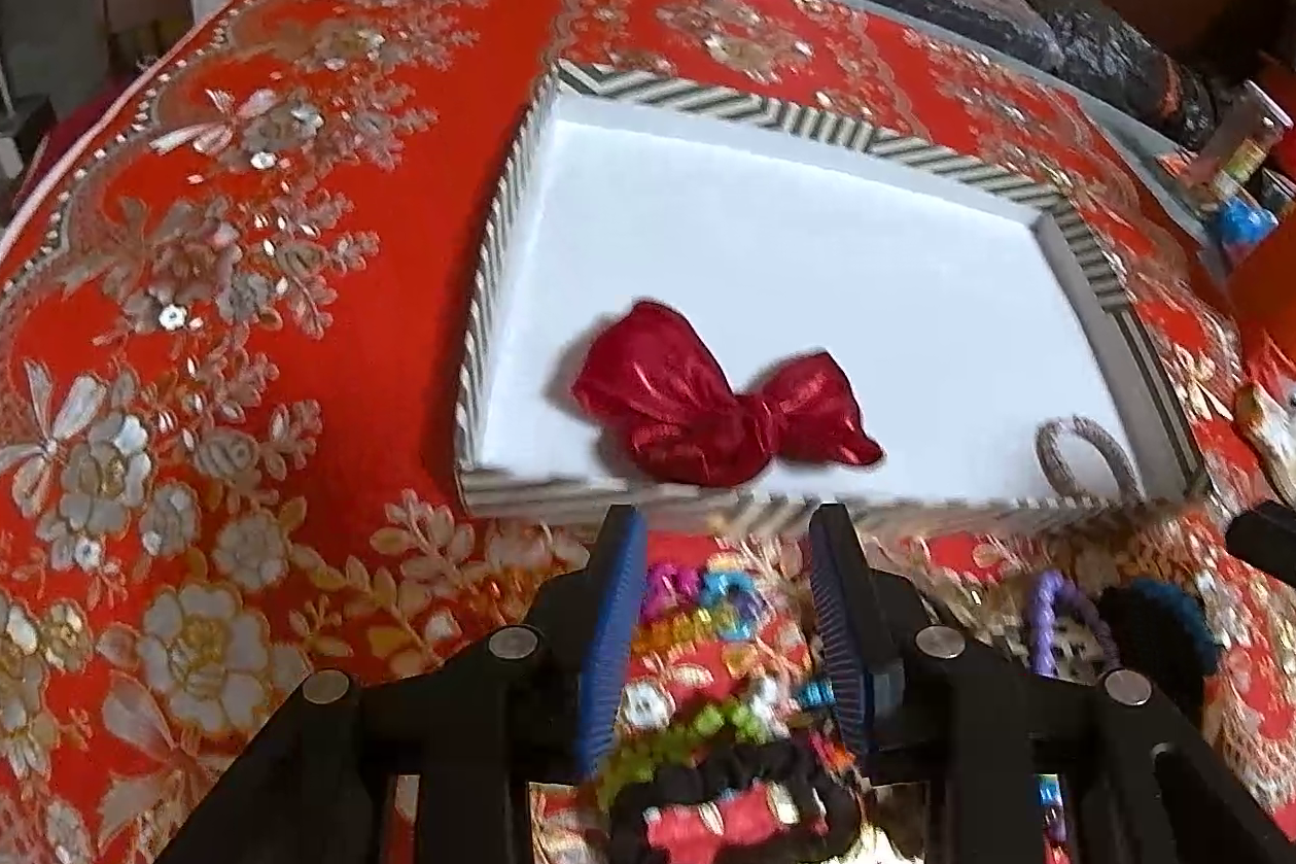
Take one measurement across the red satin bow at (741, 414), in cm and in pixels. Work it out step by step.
Real size ≈ 10.9 cm
Opposite edges: (581, 368), (881, 456)
Apparent size = √((881 - 581)² + (456 - 368)²) = 313 px
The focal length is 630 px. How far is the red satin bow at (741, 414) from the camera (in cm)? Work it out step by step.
Depth = focal length × real size / apparent size = 630 × 10.9 / 313 = 21.9 cm
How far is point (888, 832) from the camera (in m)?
0.155
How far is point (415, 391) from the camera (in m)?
0.203
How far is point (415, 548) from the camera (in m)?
0.172
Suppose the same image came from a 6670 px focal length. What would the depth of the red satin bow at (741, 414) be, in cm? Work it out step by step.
Depth = focal length × real size / apparent size = 6670 × 10.9 / 313 = 232.3 cm
